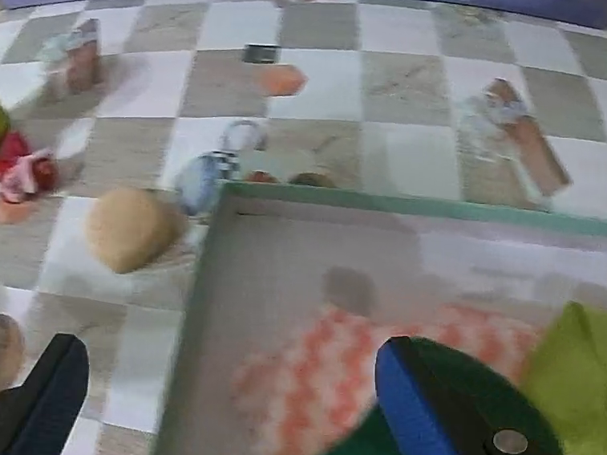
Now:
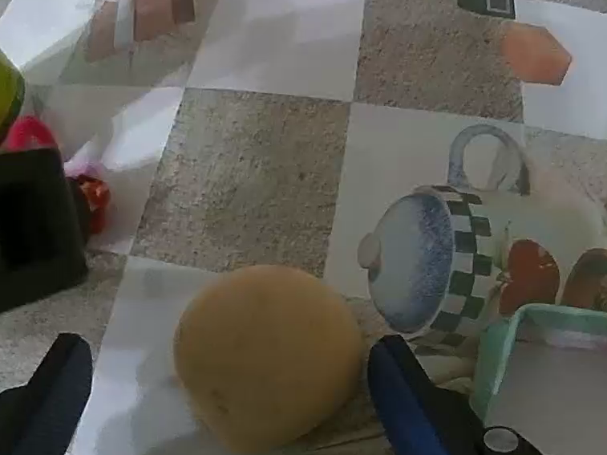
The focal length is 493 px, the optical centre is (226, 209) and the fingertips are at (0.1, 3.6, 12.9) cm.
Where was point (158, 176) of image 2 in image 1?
[80, 160]
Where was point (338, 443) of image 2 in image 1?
[162, 266]
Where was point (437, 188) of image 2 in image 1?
[213, 152]
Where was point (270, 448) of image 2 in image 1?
[129, 271]
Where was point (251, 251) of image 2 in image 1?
[122, 188]
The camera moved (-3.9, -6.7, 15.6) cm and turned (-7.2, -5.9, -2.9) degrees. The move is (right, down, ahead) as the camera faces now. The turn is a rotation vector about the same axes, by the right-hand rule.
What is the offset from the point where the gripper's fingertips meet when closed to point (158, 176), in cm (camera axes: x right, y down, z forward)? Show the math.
Same point in image 1: (80, 160)
Lens distortion: small
Without the rotation = (80, 160) rotated by (7.2, 5.9, 2.9) degrees = (136, 92)
Shift in y = 92 - 176 = -84 px
Pixels from centre = 92 - 209 = -117 px
Depth = (focal length * move down - pixels from centre * move ahead) / shift = (493 * (-6.7) - (-117) * 15.6) / (-84) = (-3303.1 - (-1825.2)) / (-84) = -1477.9 / (-84) = 17.6 cm
Right of the camera = (x - centre x) * depth / focal length = (158 - 226) * 17.6 / 493 = -2.4 cm
Down from the camera = (y - centre y) * depth / focal length = (176 - 209) * 17.6 / 493 = -1.2 cm
Offset = (right, down, depth) - fingertips = (-2.4, -1.2, 17.6) - (0.1, 3.6, 12.9) = (-2.5, -4.8, 4.7) cm
Between the fingers? no
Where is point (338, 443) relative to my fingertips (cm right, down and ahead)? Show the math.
Same point in image 1: (162, 266)
Lens distortion: too large to triangulate
Estimated depth ≈ 12.0 cm
Right of the camera ≈ 3.0 cm
Down from the camera ≈ 6.3 cm
Offset = (right, down, depth) - fingertips = (3.0, 6.3, 12.0) - (0.1, 3.6, 12.9) = (2.9, 2.7, -0.9) cm
Between the fingers? no
